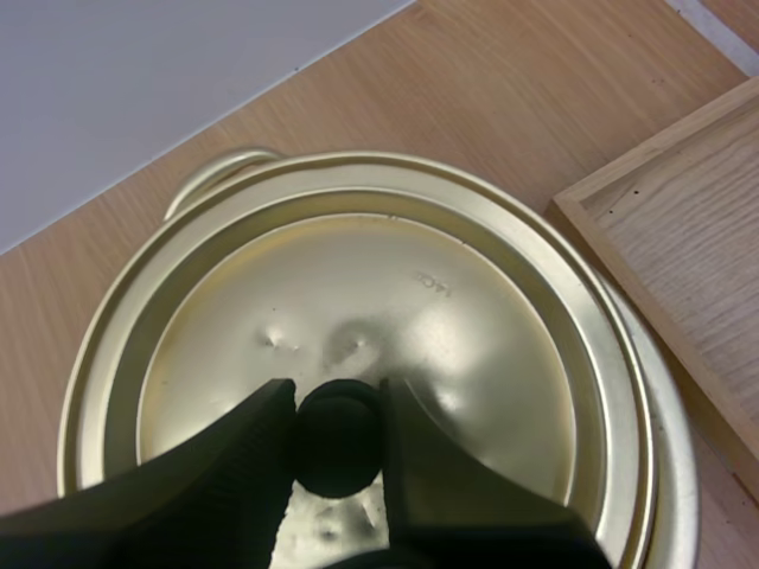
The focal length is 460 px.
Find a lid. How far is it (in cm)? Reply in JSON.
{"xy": [370, 267], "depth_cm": 14.5}
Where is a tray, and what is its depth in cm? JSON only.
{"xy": [665, 218], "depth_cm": 20.4}
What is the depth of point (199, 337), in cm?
14.7
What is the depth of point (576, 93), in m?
0.23
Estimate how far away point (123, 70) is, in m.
0.28
